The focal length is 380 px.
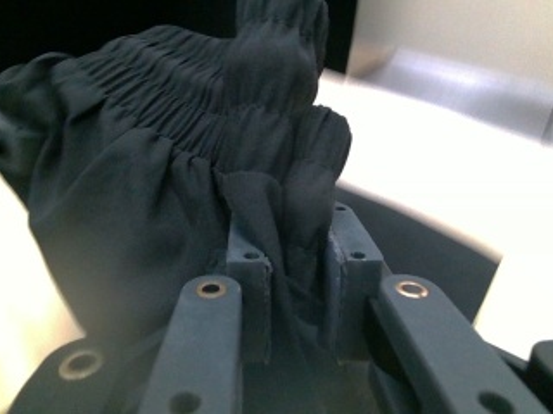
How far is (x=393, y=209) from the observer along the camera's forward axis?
1.322 ft

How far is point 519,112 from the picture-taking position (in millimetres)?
1490

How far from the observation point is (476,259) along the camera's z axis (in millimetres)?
350

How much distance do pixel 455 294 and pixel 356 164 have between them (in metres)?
0.19

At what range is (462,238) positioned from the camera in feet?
1.21

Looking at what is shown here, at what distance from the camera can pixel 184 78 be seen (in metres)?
0.15

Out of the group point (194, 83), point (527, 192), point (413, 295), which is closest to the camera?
point (413, 295)

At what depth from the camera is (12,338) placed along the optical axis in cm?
31.4

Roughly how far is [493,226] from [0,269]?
0.50m

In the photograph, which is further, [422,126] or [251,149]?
[422,126]

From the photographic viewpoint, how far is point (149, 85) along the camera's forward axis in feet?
0.51

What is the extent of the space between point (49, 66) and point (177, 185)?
0.289ft

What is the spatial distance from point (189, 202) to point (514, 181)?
0.41 m

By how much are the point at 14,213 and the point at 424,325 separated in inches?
19.87

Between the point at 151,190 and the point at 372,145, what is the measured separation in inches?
15.97

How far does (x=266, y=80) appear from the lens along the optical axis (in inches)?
3.92

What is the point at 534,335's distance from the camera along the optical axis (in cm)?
29.6

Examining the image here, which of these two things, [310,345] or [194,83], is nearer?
[310,345]

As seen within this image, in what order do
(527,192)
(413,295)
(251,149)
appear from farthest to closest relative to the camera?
(527,192), (251,149), (413,295)

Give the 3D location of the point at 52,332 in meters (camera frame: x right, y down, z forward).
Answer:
(-0.196, 0.110, 0.317)

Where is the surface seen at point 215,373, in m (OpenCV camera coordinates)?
(-0.008, 0.023, 0.051)

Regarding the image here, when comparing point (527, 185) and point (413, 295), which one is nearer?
point (413, 295)

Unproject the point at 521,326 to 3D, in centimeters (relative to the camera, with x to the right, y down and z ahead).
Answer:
(19.0, 9.3, 30.1)
